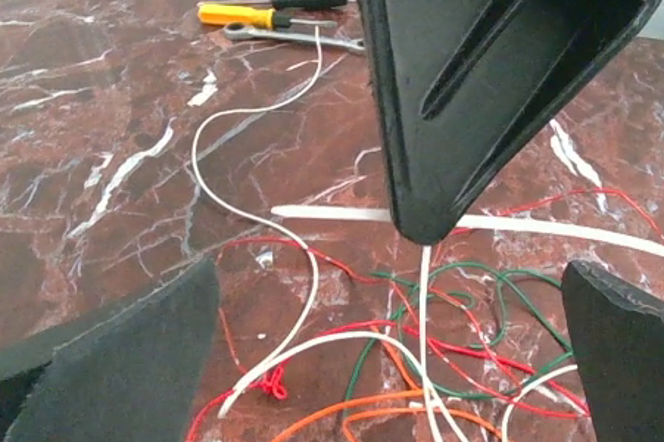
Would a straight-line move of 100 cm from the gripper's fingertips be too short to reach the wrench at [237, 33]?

No

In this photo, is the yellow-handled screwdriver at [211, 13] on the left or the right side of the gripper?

Left

